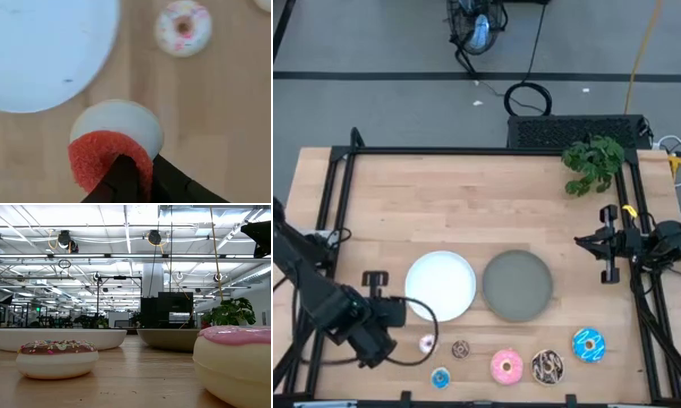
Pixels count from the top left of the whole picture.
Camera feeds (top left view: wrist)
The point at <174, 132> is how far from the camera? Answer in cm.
From the viewpoint of this photo, the point at <174, 132> is 26 cm away.
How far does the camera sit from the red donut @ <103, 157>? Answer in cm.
The z-distance from the camera to the red donut @ <103, 157> is 9 cm.
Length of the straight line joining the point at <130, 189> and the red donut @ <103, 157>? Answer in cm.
Between the point at <130, 189> and the red donut @ <103, 157>, the distance is 3 cm.
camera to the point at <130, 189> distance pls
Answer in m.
From the lens, the point at <130, 189> is about 0.07 m away.
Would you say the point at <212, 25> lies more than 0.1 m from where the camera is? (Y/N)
Y
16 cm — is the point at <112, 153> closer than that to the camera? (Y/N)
Y
